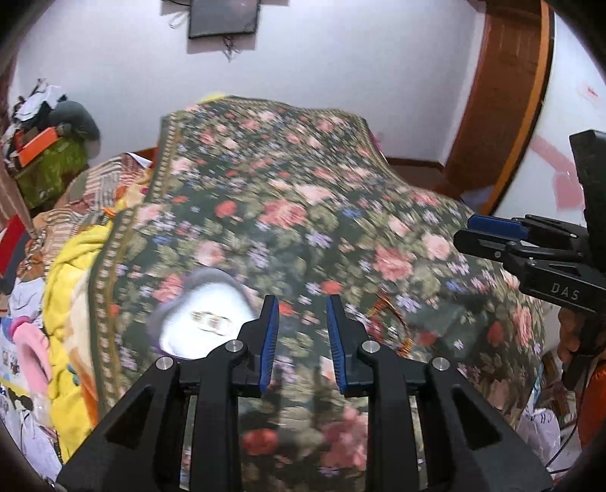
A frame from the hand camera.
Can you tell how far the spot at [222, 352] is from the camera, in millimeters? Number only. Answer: 72
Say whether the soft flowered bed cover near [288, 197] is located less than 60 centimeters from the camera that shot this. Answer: yep
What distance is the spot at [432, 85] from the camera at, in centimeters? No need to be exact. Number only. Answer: 140
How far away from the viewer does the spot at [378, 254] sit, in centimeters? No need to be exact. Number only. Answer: 30
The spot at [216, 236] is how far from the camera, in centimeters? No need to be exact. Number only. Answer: 27
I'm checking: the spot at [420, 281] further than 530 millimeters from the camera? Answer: nope
